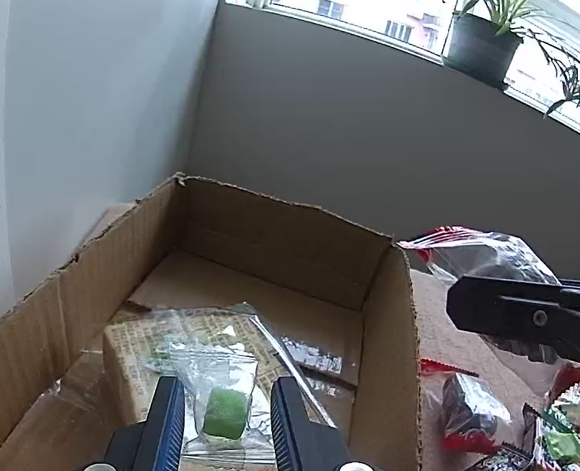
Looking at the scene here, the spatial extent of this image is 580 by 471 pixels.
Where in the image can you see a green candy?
(226, 413)

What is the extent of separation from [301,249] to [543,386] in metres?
0.23

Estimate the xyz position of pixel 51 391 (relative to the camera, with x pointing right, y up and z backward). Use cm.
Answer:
(-11.7, -7.6, -18.7)

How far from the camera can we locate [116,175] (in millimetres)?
388

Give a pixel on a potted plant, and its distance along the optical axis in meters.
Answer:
(489, 34), 0.716 meters

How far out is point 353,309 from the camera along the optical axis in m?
0.33

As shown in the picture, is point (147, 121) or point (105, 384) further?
point (147, 121)

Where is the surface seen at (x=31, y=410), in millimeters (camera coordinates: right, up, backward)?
(-120, -82, -171)

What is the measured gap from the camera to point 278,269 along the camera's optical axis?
328 mm

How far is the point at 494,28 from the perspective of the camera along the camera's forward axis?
2.315ft

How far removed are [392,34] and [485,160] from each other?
83.3 centimetres

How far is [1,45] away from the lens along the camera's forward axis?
0.14 meters

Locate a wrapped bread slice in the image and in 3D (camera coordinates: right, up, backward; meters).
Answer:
(164, 345), at (-0.058, -0.051, -0.197)

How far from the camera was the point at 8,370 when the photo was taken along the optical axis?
0.15m

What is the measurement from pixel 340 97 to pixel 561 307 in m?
0.71

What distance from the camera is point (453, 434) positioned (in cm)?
21.7

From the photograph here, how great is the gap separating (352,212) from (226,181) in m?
0.25

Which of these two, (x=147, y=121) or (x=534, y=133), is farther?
(x=534, y=133)

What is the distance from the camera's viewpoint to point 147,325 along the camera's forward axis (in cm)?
20.8

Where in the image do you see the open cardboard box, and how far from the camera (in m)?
(388, 373), 0.224 m

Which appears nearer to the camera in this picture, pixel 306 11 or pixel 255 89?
pixel 255 89
